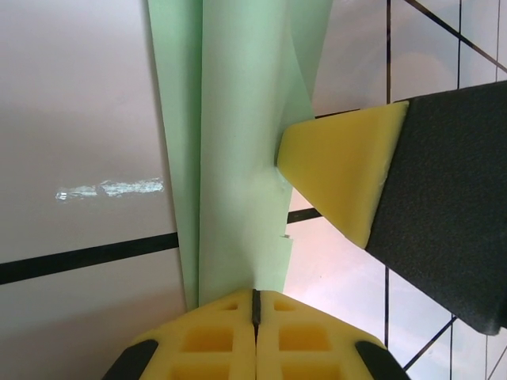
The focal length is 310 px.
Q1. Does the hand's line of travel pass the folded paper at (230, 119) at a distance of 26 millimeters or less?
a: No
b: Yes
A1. a

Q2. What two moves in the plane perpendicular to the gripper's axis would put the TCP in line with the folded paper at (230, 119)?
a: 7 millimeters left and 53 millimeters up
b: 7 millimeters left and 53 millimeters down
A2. a

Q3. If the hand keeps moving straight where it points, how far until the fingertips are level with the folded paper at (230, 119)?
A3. 11 millimeters

